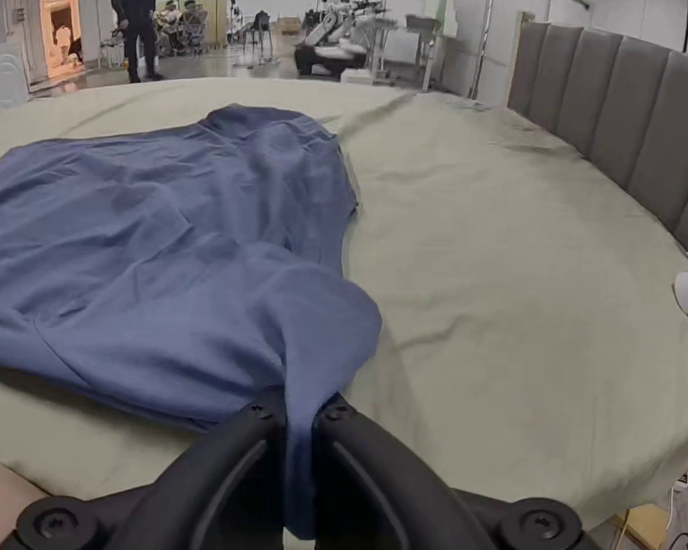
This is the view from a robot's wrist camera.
What's nearer the camera in this picture, point (469, 322) or point (470, 438)?
Answer:
Point (470, 438).
What's nearer the camera in this picture, point (499, 136) or point (233, 234)?
Answer:
Point (233, 234).
What's nearer the camera in this picture, point (419, 410) or point (180, 380)?
Answer:
Point (180, 380).
I want to know how far point (433, 43) is from the camera. Use inches.
Answer:
~119.0 inches.
how far away is point (419, 410) from point (499, 136)
Use inches.
Answer:
~27.0 inches.
Distance, point (469, 322) to point (470, 438) in inches?
Answer:
~3.7 inches.
how far away is point (180, 380) from point (433, 43)
Use inches.
Answer:
~158.0 inches.
